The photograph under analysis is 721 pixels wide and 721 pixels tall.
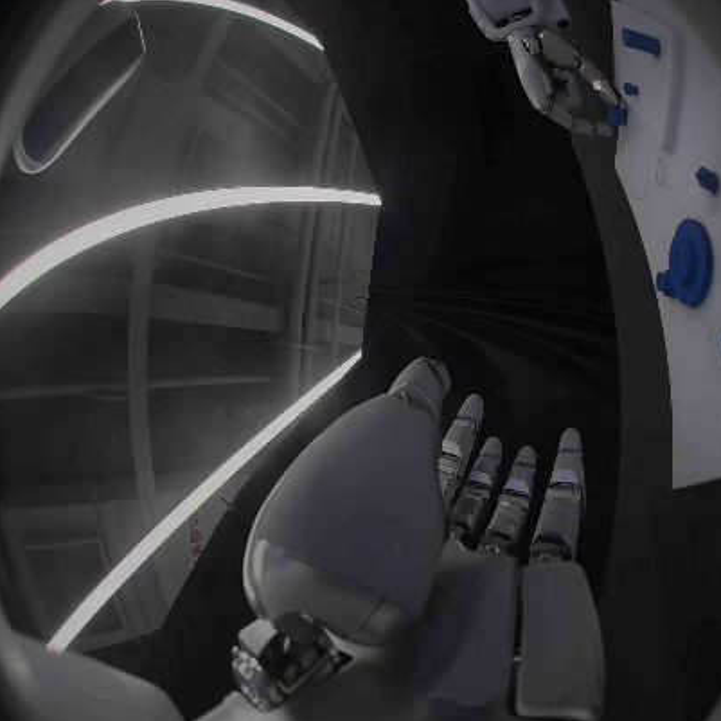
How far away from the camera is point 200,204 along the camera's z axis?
1.136m

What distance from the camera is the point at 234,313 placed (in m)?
2.050

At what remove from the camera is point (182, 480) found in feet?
6.646

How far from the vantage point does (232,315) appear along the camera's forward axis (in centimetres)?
204.2

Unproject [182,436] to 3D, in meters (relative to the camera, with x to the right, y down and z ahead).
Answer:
(-1.773, 0.549, 2.037)

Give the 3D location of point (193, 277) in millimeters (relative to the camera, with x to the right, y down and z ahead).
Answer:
(-1506, -612, 1908)

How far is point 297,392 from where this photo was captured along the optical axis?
2.352 metres

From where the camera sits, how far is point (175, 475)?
197.1 cm

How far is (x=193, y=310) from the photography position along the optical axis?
5.846ft

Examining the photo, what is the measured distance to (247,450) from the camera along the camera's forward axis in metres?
1.567

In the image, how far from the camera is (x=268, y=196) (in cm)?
143.9

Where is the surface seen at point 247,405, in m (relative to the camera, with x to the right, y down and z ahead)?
(-1.219, 0.364, 2.476)
